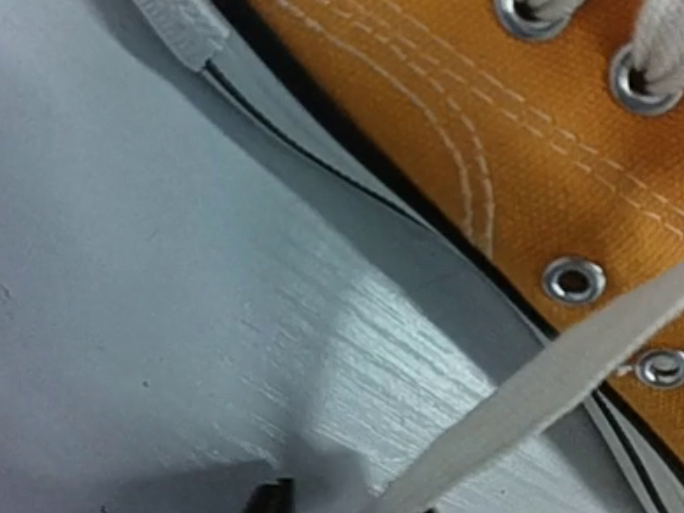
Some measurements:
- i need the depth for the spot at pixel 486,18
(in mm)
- Estimated at 65 millimeters.
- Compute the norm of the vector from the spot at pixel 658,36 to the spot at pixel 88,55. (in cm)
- Estimated: 8.8 centimeters.
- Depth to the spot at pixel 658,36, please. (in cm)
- It's 6.0 centimeters away.
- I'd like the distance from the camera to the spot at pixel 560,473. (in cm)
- Close to 11.7 centimeters.
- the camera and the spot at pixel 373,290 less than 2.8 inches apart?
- nope
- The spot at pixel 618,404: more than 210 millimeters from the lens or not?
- nope
